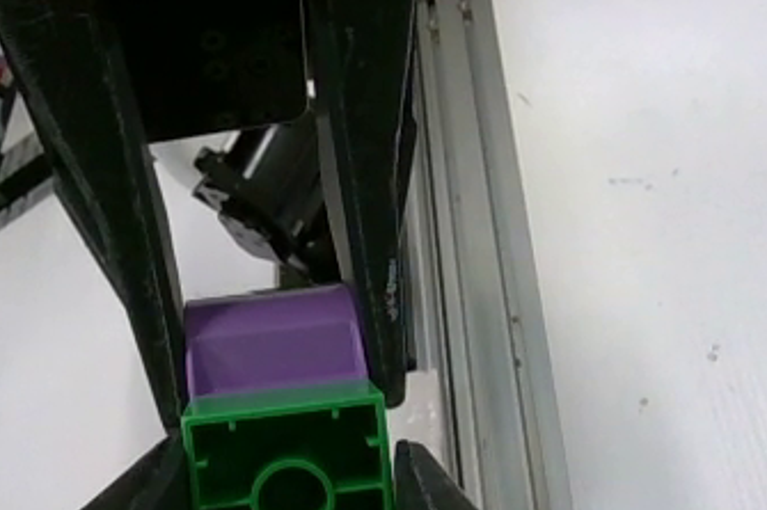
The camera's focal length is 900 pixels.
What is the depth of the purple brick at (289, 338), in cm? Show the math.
Actual span ≈ 3.0 cm
Endpoints: (189, 350), (357, 331)
Span in pixels = √((357 - 189)² + (350 - 331)²) = 169 px
Distance from the camera = focal length · actual span / span in pixels = 900 · 3.0 / 169 = 16.0 cm
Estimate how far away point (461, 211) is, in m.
0.59
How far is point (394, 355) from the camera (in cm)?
16.3
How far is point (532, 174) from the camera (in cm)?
56.6
